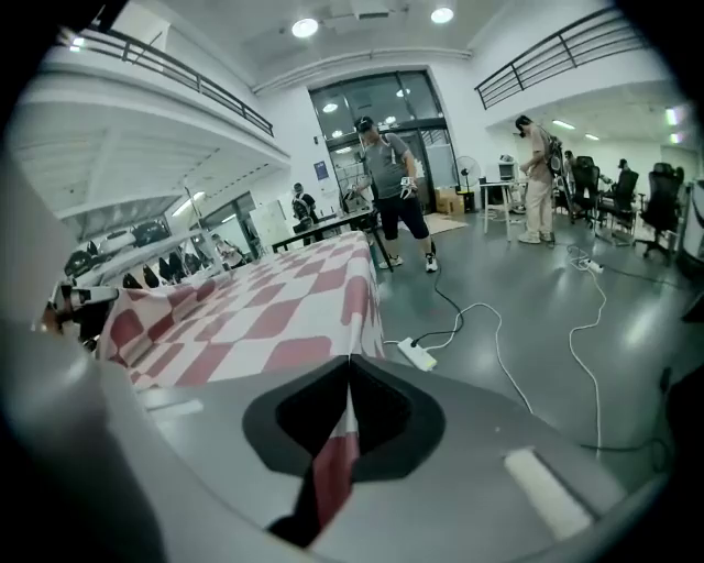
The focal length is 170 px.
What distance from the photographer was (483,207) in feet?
12.19

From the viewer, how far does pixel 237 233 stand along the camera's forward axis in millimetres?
4661

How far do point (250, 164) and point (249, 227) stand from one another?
2057 millimetres

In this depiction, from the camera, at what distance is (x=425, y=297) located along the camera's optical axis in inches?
51.74

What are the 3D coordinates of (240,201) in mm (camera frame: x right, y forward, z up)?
(-3490, 4354, 2322)

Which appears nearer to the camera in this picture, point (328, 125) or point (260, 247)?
point (328, 125)

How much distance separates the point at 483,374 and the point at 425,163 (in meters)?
5.03

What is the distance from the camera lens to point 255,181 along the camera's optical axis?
12.746 ft

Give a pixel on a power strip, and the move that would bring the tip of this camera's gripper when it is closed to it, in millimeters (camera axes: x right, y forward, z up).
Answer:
(418, 353), offset (368, 722, -370)

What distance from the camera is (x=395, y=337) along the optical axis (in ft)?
3.38

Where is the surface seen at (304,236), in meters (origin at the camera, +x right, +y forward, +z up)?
(-0.467, 1.549, 0.381)

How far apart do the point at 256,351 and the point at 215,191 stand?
566.2 cm

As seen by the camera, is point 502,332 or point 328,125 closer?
point 502,332

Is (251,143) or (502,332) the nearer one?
(502,332)

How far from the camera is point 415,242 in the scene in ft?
8.58

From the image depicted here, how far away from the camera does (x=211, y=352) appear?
18.0 cm

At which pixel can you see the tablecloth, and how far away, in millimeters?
(275, 312), 238 millimeters

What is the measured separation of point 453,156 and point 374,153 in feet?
13.73

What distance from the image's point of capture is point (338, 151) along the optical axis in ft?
12.53
